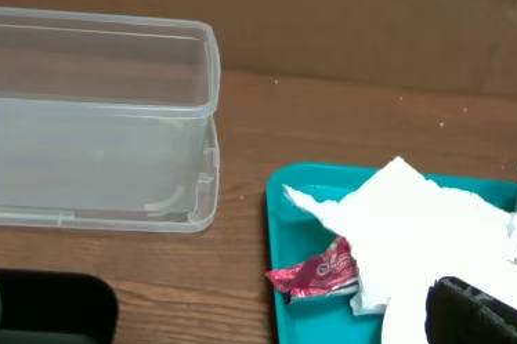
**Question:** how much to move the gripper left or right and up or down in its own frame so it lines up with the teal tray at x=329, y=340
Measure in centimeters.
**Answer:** Right: 6.8 centimeters and down: 15.7 centimeters.

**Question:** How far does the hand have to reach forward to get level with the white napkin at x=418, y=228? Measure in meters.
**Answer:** 0.198 meters.

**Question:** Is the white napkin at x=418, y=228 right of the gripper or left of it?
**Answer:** Right.

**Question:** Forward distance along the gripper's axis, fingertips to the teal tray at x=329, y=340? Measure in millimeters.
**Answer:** 117 millimeters.

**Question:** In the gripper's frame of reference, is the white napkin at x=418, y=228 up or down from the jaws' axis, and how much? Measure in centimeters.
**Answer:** Down: 13.7 centimeters.

